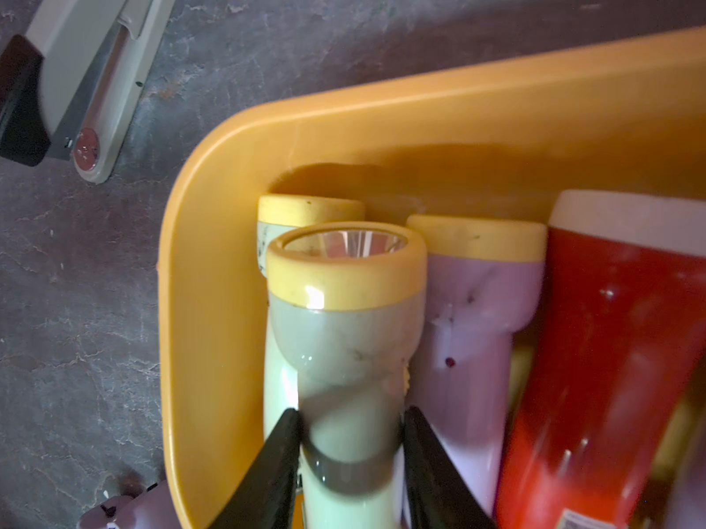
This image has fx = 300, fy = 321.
the pale green flashlight located at (342,342) in-plane TCP correction: 0.2 cm to the left and 3.6 cm up
Euclidean distance to the lilac flashlight located at (475,312) from fingertips: 5.3 cm
range to the pale green flashlight located at (342,342): 7.7 cm
